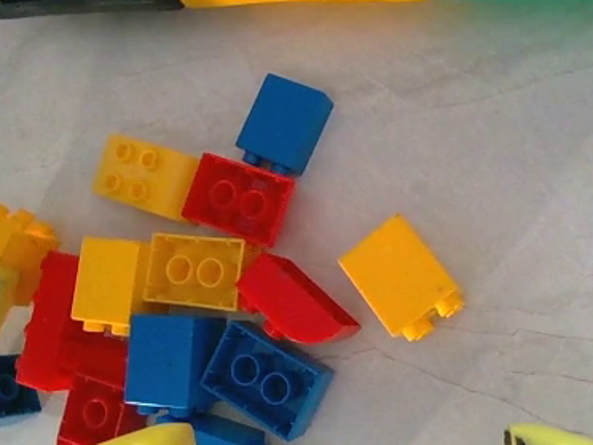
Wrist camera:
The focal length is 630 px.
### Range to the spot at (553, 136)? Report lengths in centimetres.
It's roughly 26.1 centimeters from the lens.

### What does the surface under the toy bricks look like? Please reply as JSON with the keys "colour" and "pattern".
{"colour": "light grey", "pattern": "faint vein-like lines"}

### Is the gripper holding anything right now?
No, the gripper's fingers are apart and there is nothing held between them.

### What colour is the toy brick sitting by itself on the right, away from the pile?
Yellow

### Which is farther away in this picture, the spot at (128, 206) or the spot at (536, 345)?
The spot at (128, 206) is deeper.

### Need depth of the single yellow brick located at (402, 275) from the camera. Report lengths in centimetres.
The single yellow brick located at (402, 275) sits about 24.3 centimeters away.

